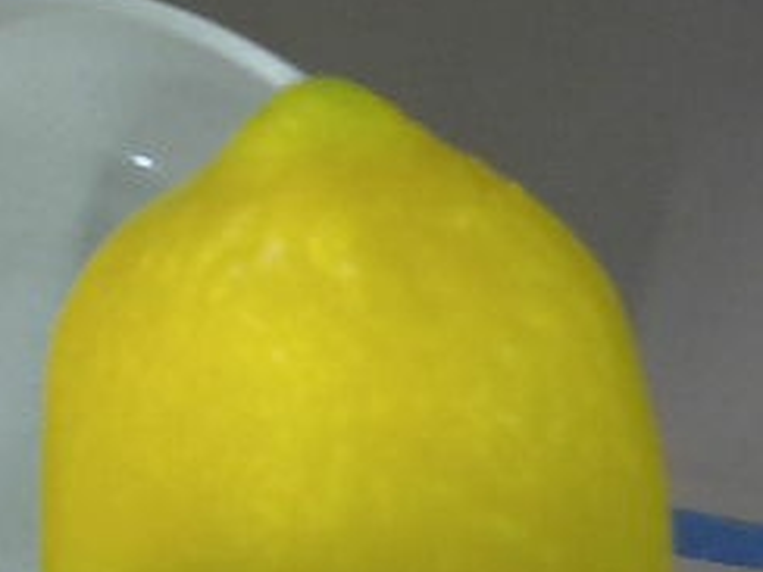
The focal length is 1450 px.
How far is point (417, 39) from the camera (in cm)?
26.4
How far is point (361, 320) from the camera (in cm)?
12.7
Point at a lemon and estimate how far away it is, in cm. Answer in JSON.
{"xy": [358, 567], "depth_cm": 12.4}
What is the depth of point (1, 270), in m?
0.27
